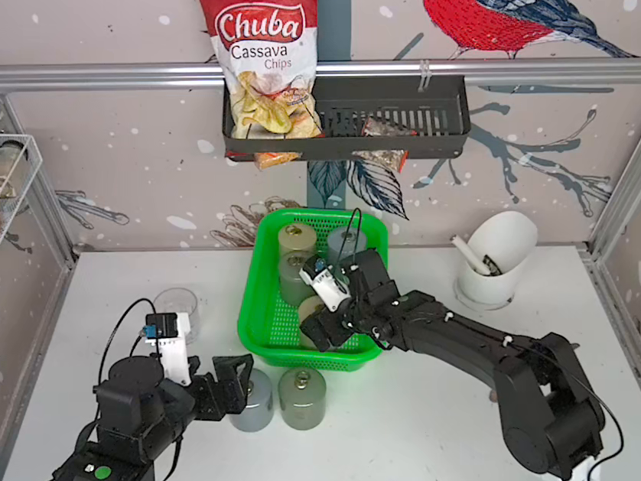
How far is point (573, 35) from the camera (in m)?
0.939
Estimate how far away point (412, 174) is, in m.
1.160
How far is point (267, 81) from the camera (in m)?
0.863
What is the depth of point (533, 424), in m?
0.572
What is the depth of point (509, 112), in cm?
105.6
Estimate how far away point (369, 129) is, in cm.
91.9
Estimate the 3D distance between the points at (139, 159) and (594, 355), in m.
0.962
